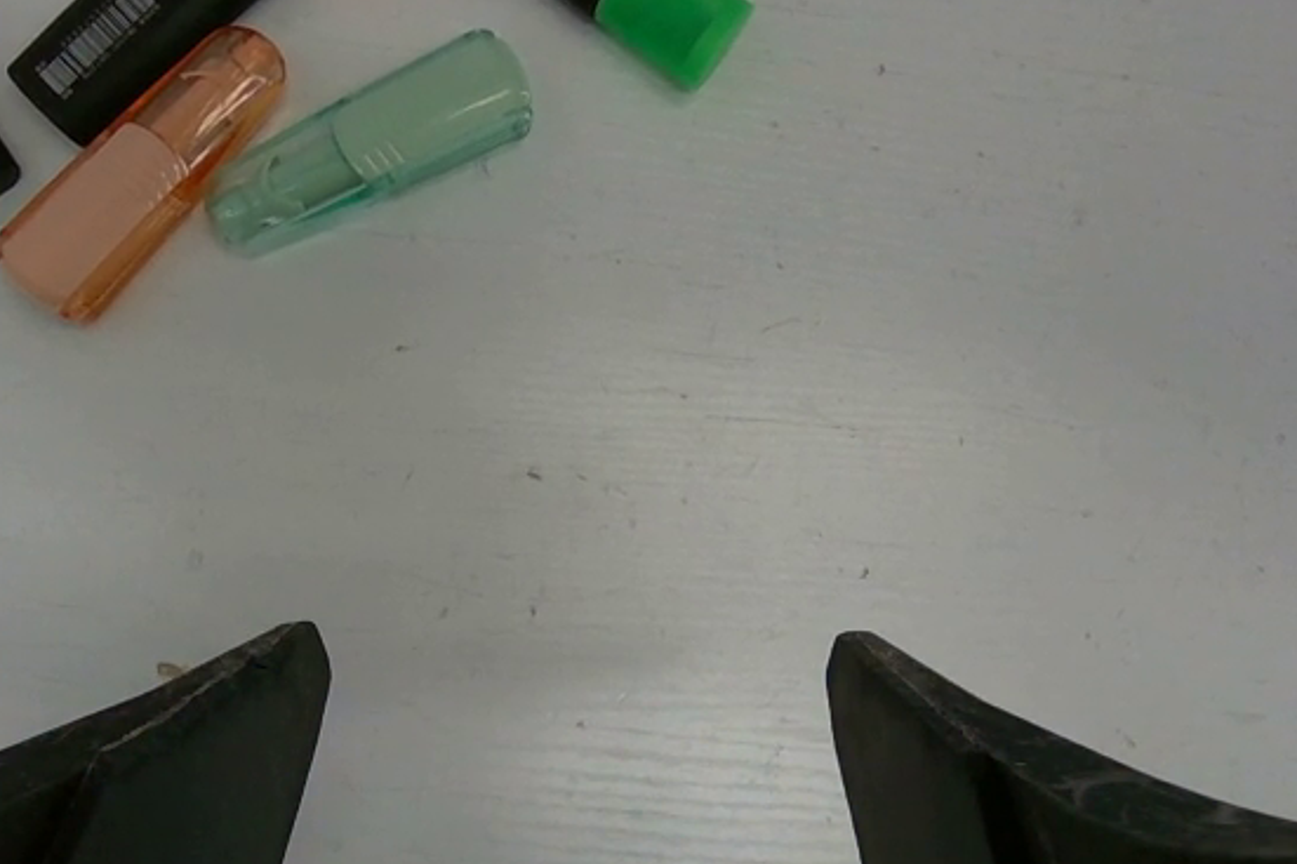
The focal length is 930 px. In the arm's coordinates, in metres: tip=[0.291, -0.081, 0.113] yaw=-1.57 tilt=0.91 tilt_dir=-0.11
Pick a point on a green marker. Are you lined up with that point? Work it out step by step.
Green marker: at (679, 20)
Spot straight below the gripper: (535, 616)
Offset right in the image: about 0.032 m
Offset up in the image: about 0.149 m
Image right, in the arm's axes = (cos(yaw), sin(yaw)) = (cos(-1.57), sin(-1.57)) = (0.001, -1.000)
Image up, in the arm's axes = (-sin(yaw), cos(yaw)) = (1.000, 0.001)
Move = offset right * image right + offset up * image up = 0.032 * (0.001, -1.000) + 0.149 * (1.000, 0.001) = (0.149, -0.032) m
Goal = tip + move = (0.291, -0.081) + (0.149, -0.032) = (0.440, -0.113) m
Length of the move = sqrt(0.149^2 + (-0.032)^2) = 0.152 m
Lined up (within 0.02 m)? 0.152 >= 0.02, so no
